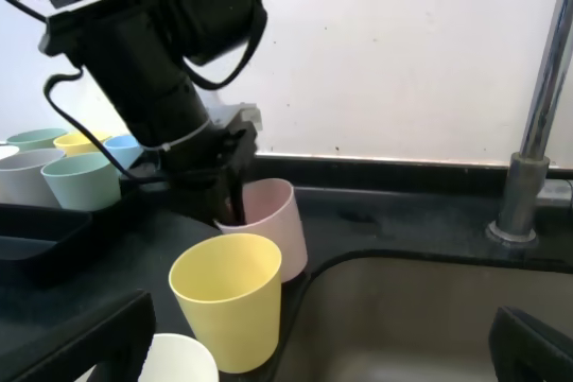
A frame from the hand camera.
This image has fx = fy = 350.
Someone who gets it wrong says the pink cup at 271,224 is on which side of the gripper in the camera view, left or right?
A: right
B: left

A

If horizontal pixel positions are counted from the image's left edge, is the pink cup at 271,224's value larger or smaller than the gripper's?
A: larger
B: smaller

B

